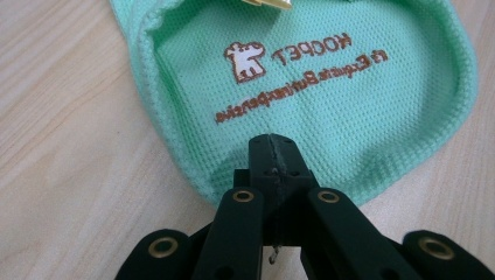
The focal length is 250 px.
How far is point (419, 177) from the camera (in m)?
0.116
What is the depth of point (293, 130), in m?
0.105
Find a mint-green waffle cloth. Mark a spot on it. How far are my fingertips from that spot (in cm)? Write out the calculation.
Where the fingertips would meet: at (269, 156), depth: about 11.4 cm
Mint-green waffle cloth: at (339, 74), depth: about 12.9 cm
Ahead = object depth - fingertip depth = 12.9 - 11.4 = 1.5 cm
Right of the fingertips: about 3.7 cm
Down from the fingertips: about -4.1 cm
Straight-line distance = sqrt(ahead^2 + right^2 + down^2) = sqrt(1.5^2 + 3.7^2 + (-4.1)^2) = 5.7 cm
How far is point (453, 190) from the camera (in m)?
0.115
